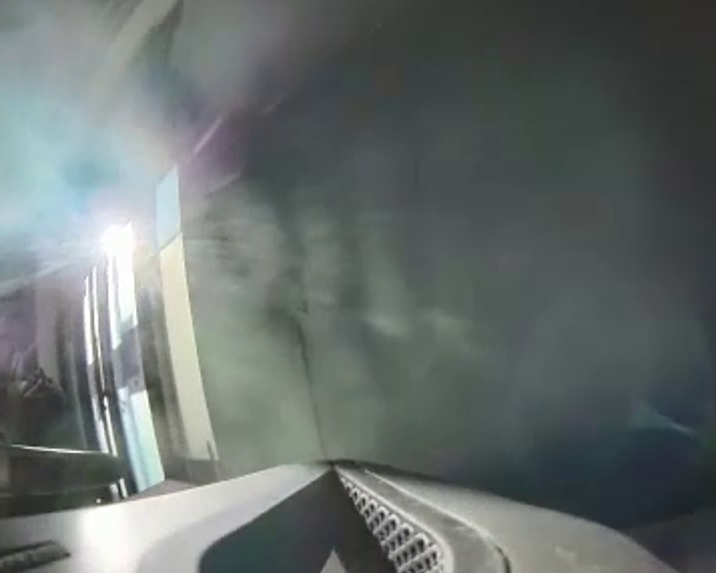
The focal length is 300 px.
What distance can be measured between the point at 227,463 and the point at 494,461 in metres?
0.70

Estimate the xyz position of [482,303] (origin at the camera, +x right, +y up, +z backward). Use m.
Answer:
(0.214, -0.027, -0.505)

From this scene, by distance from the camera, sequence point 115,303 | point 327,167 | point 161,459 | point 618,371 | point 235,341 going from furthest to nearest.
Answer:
point 115,303 → point 161,459 → point 235,341 → point 327,167 → point 618,371

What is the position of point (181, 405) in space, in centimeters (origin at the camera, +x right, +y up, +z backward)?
(-97.6, -65.0, -144.1)

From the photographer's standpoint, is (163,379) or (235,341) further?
(163,379)

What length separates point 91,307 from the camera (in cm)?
211.6

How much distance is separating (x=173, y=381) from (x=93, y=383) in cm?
141.9

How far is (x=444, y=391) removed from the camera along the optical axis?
51.6 centimetres

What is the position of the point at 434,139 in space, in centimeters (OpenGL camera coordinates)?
(15.1, 29.2, -57.0)

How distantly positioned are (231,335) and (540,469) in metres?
0.77

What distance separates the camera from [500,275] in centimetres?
49.5

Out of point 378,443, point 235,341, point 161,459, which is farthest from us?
point 161,459

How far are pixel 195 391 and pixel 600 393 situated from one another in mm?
1630

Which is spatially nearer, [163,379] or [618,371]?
[618,371]

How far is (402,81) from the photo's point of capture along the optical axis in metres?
0.61

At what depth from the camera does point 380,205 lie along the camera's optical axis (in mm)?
612

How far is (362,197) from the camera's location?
631mm

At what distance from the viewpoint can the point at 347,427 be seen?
1.947ft

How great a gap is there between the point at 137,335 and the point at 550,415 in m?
2.01

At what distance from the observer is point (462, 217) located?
1.754 feet

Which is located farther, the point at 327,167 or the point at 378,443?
the point at 327,167

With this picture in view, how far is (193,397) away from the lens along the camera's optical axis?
1400 millimetres

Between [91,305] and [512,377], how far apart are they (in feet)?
10.09
